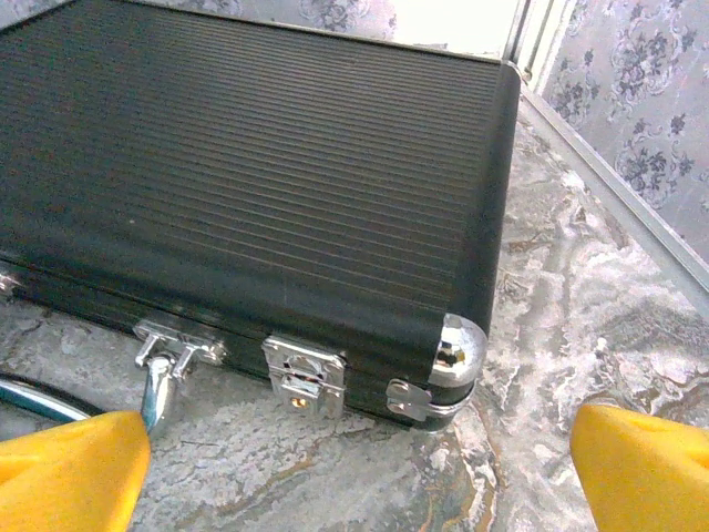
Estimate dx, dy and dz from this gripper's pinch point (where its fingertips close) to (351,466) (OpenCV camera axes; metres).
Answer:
(-0.003, 0.038, 0.065)

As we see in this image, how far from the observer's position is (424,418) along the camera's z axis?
0.142 metres

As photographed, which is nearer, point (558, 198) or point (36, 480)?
point (36, 480)

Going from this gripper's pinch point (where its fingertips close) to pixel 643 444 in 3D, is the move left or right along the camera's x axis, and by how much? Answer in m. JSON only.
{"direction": "right", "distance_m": 0.047}

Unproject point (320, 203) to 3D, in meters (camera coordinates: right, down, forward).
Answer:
(-0.013, -0.023, 0.158)

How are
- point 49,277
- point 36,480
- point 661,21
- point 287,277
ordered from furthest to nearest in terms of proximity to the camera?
point 661,21, point 49,277, point 287,277, point 36,480

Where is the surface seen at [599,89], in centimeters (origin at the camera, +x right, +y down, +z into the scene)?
(21.4, -15.6, 37.6)

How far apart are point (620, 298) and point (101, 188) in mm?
240

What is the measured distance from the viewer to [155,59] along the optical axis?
0.230 m

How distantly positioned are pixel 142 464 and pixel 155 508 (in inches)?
2.76

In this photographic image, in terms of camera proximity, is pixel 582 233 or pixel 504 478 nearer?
pixel 504 478

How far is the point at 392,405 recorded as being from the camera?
14.2 cm

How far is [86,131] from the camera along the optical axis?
18.2 centimetres

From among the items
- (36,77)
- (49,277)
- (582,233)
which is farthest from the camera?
(582,233)

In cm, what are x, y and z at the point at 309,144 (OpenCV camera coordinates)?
(-2.0, -5.1, 18.3)

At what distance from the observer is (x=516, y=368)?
18.9 centimetres

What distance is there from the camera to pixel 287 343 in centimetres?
13.3

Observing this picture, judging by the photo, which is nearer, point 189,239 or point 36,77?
point 189,239

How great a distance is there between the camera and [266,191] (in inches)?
6.33

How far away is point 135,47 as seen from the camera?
0.780ft

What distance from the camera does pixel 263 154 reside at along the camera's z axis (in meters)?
0.176

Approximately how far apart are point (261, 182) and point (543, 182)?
19.7 cm

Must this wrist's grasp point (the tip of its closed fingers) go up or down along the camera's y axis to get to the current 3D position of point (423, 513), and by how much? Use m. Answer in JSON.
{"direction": "down", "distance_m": 0.050}

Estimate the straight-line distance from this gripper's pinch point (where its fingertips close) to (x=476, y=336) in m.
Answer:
0.048

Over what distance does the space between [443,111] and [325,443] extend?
0.513ft

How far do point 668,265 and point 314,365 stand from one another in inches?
9.02

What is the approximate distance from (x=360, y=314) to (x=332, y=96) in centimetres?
12.8
